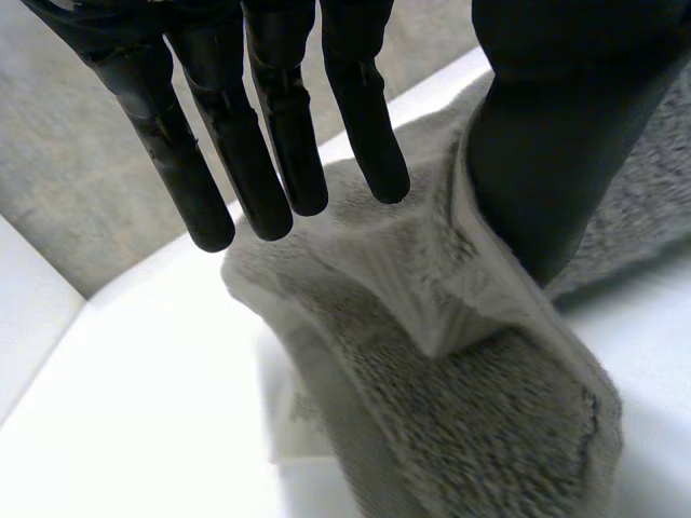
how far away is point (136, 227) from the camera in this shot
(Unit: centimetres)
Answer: About 61.4 centimetres
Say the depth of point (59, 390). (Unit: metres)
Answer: About 0.376 metres
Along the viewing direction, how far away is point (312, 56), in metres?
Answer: About 0.611 metres
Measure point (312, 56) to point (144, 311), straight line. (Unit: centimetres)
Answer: About 42.1 centimetres
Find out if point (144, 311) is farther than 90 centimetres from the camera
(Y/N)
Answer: N
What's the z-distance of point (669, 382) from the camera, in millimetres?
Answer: About 163 millimetres
